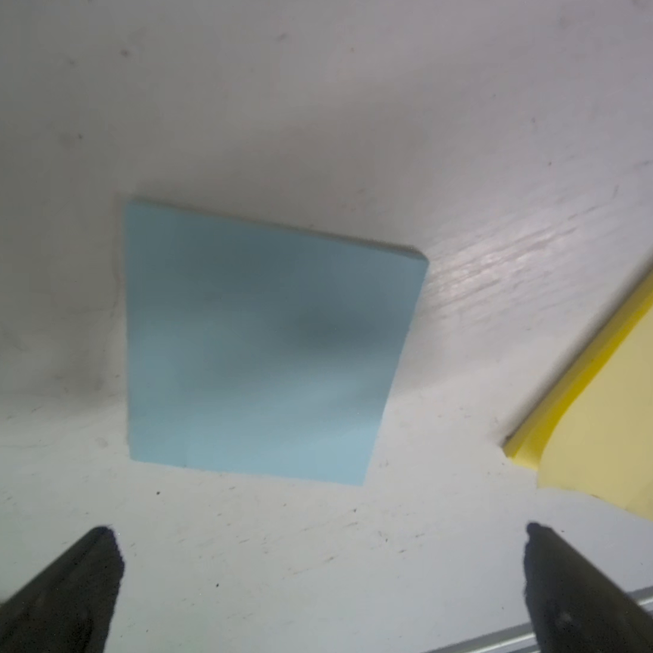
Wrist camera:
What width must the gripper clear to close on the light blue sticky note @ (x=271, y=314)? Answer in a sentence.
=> For the light blue sticky note @ (x=271, y=314), the width is 7.9 centimeters.
